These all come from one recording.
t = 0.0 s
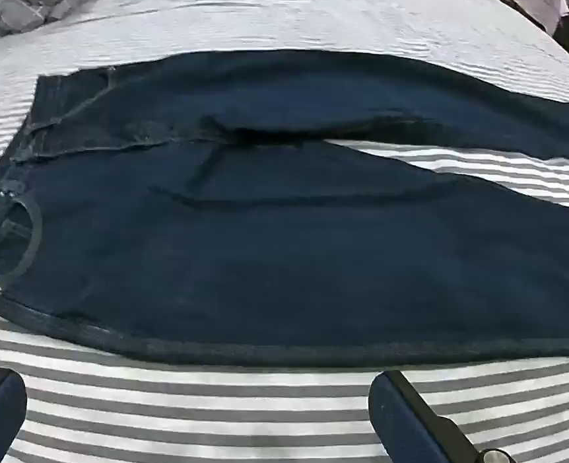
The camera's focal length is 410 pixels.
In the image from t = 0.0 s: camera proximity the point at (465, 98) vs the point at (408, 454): The point at (408, 454)
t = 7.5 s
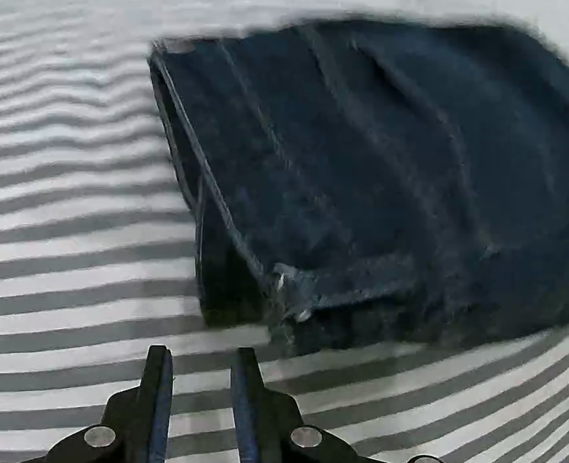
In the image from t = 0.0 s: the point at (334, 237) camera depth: 14 inches
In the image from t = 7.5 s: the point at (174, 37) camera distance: 10 inches
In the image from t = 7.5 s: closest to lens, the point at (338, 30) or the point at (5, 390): The point at (5, 390)
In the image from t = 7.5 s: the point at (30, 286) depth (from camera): 6 inches
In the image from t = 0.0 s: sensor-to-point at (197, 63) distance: 20 inches
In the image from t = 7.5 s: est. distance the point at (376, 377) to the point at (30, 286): 7 inches
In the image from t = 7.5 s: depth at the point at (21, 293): 6 inches
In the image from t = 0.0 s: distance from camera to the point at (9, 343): 10 inches
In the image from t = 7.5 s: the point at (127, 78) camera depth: 9 inches
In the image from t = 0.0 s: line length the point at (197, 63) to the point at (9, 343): 16 inches
